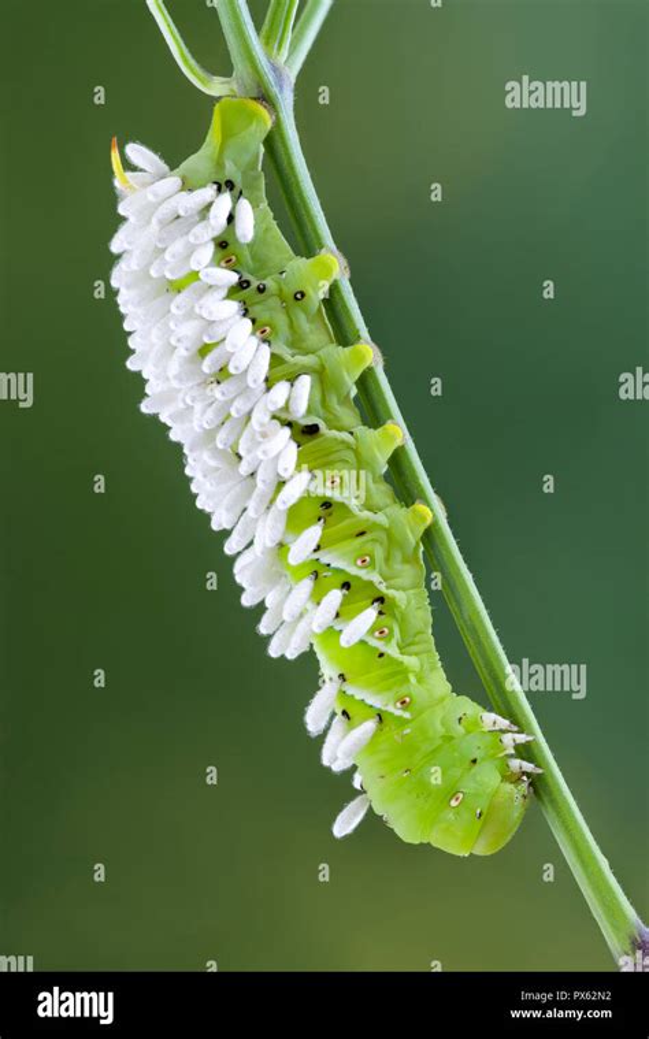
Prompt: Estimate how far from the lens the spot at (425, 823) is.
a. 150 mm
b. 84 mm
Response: a. 150 mm

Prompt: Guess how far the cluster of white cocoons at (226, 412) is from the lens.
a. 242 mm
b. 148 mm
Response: b. 148 mm

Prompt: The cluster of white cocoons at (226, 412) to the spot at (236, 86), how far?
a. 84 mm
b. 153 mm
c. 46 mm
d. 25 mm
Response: d. 25 mm

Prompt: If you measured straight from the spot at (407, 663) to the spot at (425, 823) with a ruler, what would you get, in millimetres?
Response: 13 mm.

